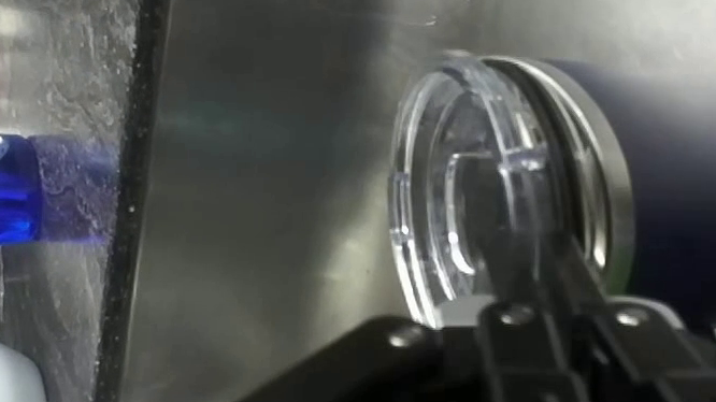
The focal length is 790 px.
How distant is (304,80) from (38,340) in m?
0.259

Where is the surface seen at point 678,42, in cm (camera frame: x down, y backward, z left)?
(-5.8, -28.3, -11.7)

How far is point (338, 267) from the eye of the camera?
43.7cm

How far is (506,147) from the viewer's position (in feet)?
0.595

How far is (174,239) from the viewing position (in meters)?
0.391

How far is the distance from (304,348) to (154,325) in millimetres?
92

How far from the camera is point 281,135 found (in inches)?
15.62

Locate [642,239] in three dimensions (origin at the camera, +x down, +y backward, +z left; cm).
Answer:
(1.0, -19.7, -7.2)

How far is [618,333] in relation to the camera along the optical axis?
123 mm

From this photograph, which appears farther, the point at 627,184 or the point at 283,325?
the point at 283,325

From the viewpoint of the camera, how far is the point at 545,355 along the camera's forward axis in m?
0.115

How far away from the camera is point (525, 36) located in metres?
0.344

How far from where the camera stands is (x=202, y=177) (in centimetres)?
38.4

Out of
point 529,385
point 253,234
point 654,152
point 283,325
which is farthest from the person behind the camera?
point 283,325

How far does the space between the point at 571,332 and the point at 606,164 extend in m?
0.068

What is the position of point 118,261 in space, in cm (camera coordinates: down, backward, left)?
(2.9, -38.2, 11.4)

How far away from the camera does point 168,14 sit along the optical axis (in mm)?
340

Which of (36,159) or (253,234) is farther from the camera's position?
(36,159)

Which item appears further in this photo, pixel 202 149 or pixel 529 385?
pixel 202 149

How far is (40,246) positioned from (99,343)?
126 millimetres

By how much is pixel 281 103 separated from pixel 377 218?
0.264ft

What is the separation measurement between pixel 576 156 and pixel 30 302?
1.430ft

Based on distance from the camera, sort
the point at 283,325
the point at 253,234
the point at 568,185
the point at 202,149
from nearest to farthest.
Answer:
the point at 568,185 → the point at 202,149 → the point at 253,234 → the point at 283,325
